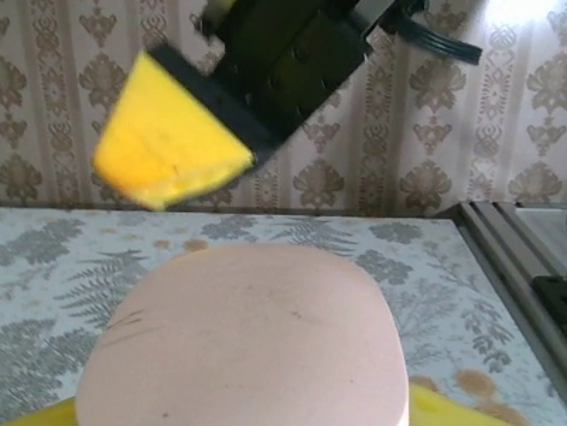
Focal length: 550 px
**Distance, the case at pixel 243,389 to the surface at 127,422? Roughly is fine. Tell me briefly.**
distance from the case at pixel 243,389 to the surface at 127,422 is roughly 13 mm

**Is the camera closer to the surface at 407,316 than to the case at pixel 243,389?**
no

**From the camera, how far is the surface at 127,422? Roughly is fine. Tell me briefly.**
The camera is separated from the surface at 127,422 by 56 mm.

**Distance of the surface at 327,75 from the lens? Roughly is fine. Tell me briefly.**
Along the camera's viewing axis, the surface at 327,75 is 201 mm out.

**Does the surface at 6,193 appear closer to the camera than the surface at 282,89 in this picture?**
no

